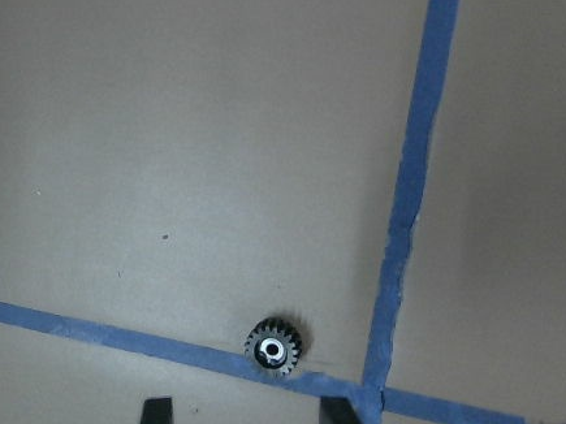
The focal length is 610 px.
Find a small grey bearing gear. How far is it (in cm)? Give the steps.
Location: (273, 342)
Edges: (255, 327), (295, 366)
Apparent size = √((295 - 255)² + (366 - 327)²) = 56 px
Actual size ≈ 2.1 cm
Depth = focal length · actual size / apparent size = 610 · 2.1 / 56 = 22.9 cm
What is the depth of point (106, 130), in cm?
25.5
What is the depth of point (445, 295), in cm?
22.4
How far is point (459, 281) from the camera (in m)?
0.222
